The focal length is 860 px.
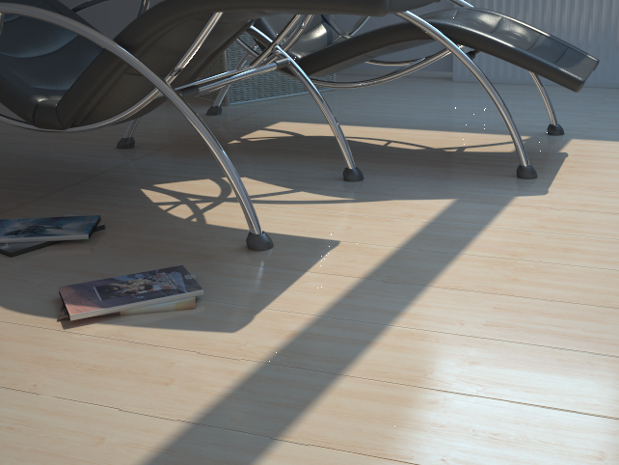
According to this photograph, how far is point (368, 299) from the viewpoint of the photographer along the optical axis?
2071 mm

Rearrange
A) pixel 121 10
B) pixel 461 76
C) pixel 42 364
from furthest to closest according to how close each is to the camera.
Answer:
pixel 121 10, pixel 461 76, pixel 42 364

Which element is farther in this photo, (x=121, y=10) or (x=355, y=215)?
(x=121, y=10)

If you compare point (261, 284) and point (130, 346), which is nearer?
point (130, 346)

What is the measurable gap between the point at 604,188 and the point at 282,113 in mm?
1930

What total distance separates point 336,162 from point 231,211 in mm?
705

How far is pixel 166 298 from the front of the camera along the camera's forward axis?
6.79 feet

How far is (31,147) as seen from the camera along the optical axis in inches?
149

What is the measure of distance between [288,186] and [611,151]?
1.35 metres

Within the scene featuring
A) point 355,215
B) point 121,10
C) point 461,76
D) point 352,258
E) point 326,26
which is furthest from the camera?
point 121,10

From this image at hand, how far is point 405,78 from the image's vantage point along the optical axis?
5356mm

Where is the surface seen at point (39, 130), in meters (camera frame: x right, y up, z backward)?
(-0.83, 0.32, -2.72)

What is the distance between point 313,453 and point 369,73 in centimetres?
431

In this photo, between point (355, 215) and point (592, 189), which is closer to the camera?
point (355, 215)

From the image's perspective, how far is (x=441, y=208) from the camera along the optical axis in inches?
108

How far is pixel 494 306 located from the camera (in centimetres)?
200

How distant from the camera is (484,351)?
1784 millimetres

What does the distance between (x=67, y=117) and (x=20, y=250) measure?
43 centimetres

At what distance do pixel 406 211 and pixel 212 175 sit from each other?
0.86 metres

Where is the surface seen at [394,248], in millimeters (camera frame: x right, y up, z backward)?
(241, -45, -2405)

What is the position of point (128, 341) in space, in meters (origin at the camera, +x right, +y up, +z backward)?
(-0.39, -0.24, -1.91)

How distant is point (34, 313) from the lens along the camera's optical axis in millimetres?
2082

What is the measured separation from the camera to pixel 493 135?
374 cm
